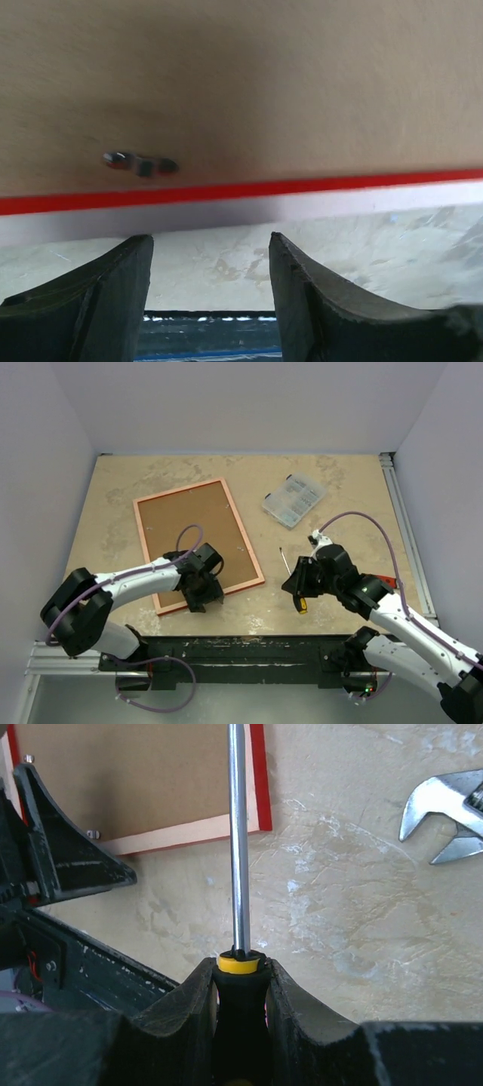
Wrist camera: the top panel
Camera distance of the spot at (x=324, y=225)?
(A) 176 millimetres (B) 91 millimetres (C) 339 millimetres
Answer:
A
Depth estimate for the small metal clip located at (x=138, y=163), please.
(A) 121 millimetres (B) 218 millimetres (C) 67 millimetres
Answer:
A
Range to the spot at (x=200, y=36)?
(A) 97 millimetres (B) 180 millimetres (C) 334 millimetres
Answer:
A
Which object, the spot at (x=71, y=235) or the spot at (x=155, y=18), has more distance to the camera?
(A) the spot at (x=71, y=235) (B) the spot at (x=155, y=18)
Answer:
A
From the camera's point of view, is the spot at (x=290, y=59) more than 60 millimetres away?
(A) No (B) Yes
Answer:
B
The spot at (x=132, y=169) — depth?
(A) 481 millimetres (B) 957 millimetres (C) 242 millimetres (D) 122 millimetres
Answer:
D
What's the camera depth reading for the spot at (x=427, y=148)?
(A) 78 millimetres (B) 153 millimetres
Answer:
B
